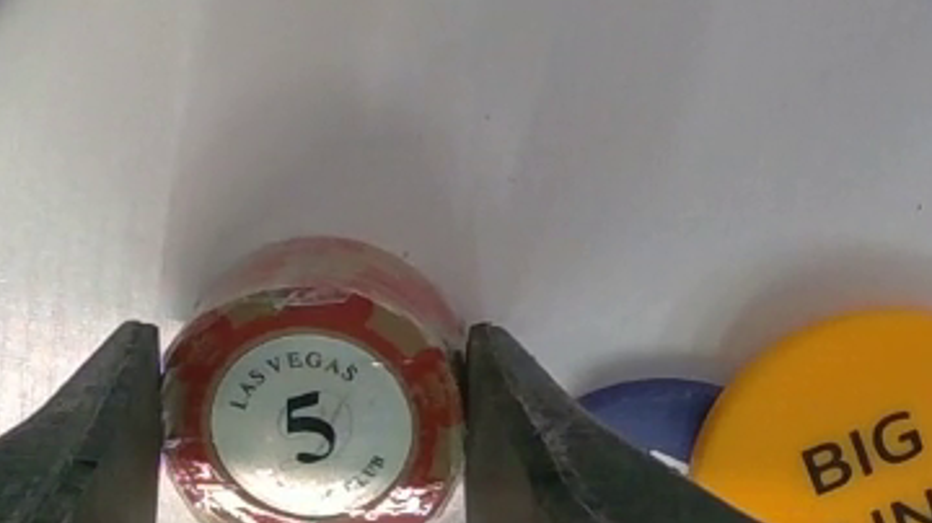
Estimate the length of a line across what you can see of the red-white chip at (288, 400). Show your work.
Real span ~ 3.0 cm
Opposite edges: (164, 400), (459, 400)
Span in pixels = 459 - 164 = 295 px
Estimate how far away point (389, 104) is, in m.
0.146
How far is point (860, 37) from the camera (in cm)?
13.6
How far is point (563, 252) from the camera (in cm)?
14.9
